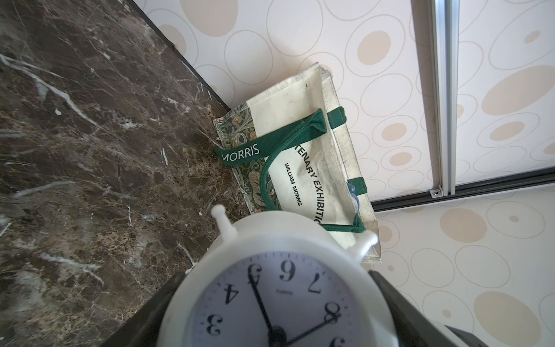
The scene depth at the green handle at x=240, y=153 is 383 millimetres.
Measured from the camera, the surface at x=214, y=123 is 408 millimetres away.
The camera is separated from the surface at x=90, y=274 by 203 millimetres.
Seen from the camera, the surface at x=134, y=289 lies at a depth of 231 millimetres.
The distance of the surface at x=423, y=49 from the green handle at x=240, y=153 is about 394 millimetres.
The distance from the camera to the surface at x=253, y=200 is 437 millimetres.
